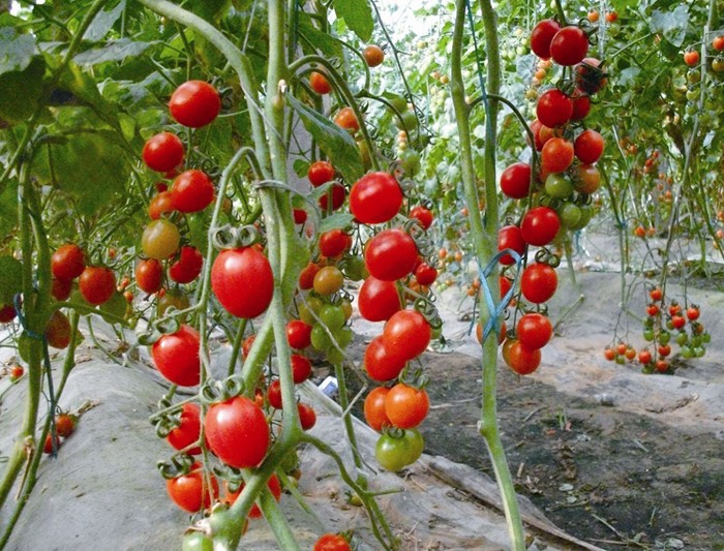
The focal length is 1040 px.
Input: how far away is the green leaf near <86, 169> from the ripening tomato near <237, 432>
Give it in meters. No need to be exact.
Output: I'd say 0.34 m.
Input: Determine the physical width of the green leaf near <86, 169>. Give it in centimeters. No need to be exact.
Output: Around 6 cm, I'd say.
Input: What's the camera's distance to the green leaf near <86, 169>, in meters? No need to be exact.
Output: 0.73 m from the camera.
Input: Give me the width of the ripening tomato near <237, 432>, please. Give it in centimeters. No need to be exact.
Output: 3 cm or so.
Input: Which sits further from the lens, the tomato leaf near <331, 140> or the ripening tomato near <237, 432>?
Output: Looks like the tomato leaf.
